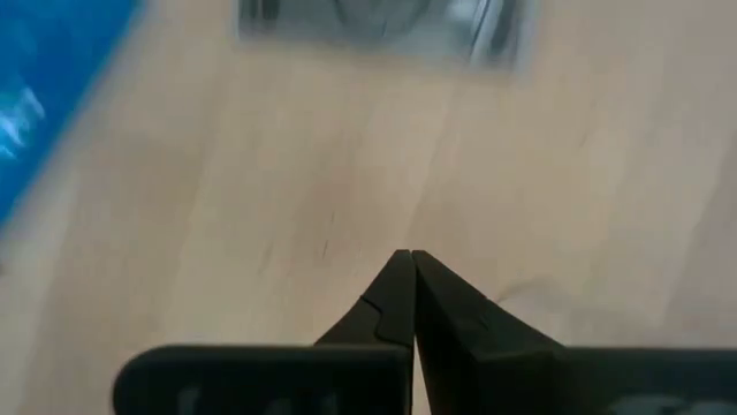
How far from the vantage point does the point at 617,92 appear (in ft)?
0.566

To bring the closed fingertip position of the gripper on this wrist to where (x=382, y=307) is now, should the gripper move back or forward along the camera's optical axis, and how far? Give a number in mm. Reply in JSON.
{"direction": "back", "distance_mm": 40}

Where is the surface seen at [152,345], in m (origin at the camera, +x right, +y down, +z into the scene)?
(-0.091, 0.060, 0.157)

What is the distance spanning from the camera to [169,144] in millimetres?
151

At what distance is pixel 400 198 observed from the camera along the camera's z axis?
16.4 cm

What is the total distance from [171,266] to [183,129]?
0.188 ft

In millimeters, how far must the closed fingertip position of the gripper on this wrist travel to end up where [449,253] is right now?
67

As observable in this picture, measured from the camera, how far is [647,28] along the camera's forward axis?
0.562 ft

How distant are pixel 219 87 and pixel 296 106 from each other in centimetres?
3.2

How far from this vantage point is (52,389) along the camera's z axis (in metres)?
0.154

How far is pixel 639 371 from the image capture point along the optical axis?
0.034 m

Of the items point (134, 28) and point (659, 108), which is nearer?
point (134, 28)

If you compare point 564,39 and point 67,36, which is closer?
point 67,36

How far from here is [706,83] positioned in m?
0.178

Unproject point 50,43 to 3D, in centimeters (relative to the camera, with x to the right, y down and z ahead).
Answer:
(-11.6, -5.9, 13.5)

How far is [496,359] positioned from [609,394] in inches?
0.59

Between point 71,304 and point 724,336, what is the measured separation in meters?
0.313

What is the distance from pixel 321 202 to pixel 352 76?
2.15 inches

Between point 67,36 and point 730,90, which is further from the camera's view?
point 730,90

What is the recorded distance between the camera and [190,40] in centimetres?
14.8

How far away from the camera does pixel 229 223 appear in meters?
0.157

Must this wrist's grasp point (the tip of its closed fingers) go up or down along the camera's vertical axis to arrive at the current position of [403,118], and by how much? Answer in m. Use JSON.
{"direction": "up", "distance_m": 0.056}

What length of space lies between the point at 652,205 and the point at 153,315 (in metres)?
0.236

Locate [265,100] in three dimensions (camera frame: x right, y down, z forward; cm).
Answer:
(-4.2, -4.3, 15.4)

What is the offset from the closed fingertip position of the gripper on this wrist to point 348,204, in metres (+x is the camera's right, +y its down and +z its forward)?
(-0.019, -0.019, 0.053)
